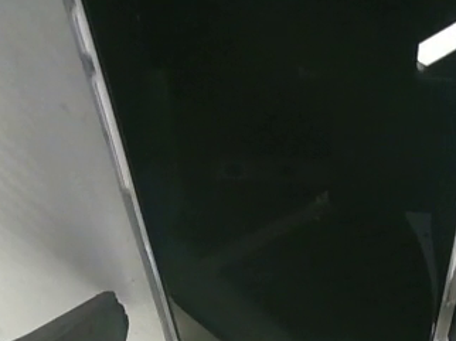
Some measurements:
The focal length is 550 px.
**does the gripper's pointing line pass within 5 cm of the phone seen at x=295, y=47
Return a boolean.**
False

